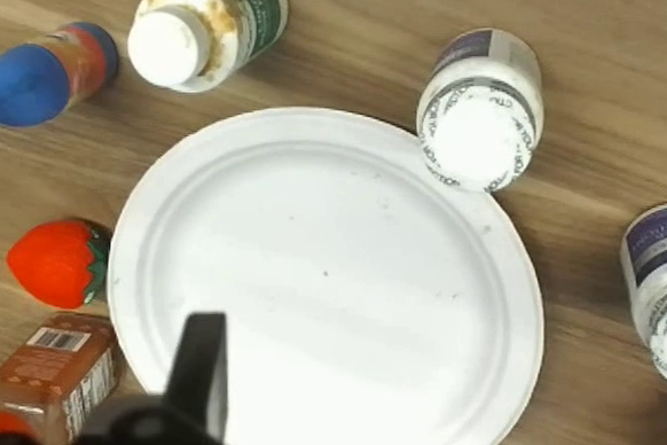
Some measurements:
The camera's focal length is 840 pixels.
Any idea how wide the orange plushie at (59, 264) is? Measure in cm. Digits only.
5.1
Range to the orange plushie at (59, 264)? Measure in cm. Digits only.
41.7
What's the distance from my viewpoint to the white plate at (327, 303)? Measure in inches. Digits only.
16.9
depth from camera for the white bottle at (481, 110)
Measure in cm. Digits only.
28.6
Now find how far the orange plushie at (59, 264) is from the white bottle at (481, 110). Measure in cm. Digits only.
23.1
